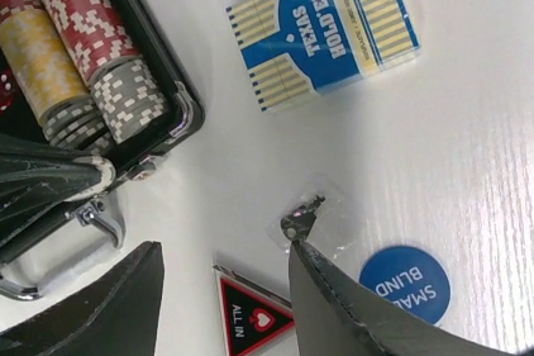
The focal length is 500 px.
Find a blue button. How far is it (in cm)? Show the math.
Pixel: (404, 274)
Edge pixels: (371, 258), (449, 299)
Apparent size = sqrt((449 - 371)^2 + (299 - 258)^2) = 88 px
True size: about 4.7 cm
Depth = focal length * true size / apparent size = 500 * 4.7 / 88 = 26.7 cm
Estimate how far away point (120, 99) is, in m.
0.285
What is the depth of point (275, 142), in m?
0.301
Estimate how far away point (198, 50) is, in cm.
31.6
